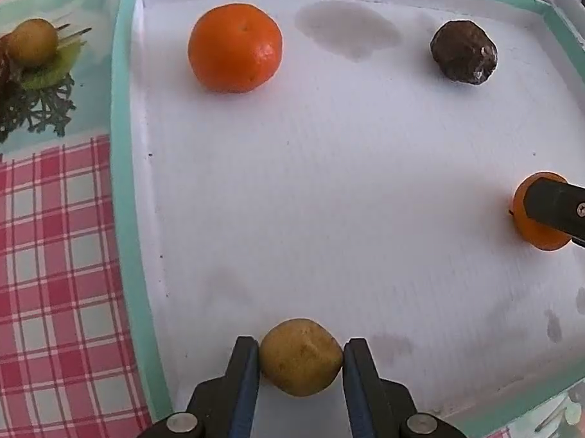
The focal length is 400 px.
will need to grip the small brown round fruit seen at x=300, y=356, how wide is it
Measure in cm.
2.6 cm
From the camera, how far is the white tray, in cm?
16.4 cm
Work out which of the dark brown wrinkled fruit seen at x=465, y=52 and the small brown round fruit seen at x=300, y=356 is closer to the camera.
the small brown round fruit
